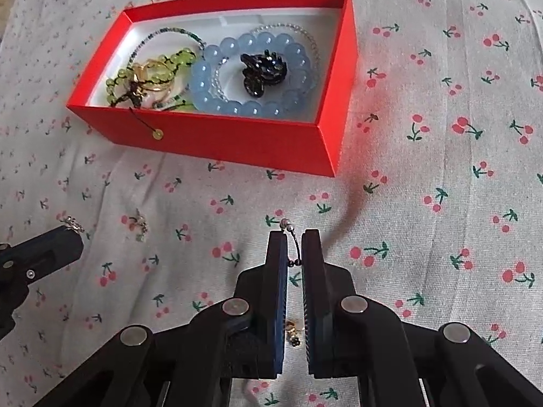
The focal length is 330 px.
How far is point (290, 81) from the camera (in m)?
0.16
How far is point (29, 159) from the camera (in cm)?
25.4
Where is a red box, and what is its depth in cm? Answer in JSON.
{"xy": [297, 146], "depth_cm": 15.6}
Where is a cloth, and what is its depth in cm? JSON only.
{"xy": [534, 182], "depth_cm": 14.3}
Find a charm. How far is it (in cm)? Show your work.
Location: (264, 70)
Edge pixels: (243, 77), (287, 70)
Size in pixels = √((287 - 243)² + (77 - 70)²) = 45 px
True size ≈ 2.3 cm
Distance from the camera = focal length × true size / size in pixels = 330 × 2.3 / 45 = 16.9 cm
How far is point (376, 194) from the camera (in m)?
0.17
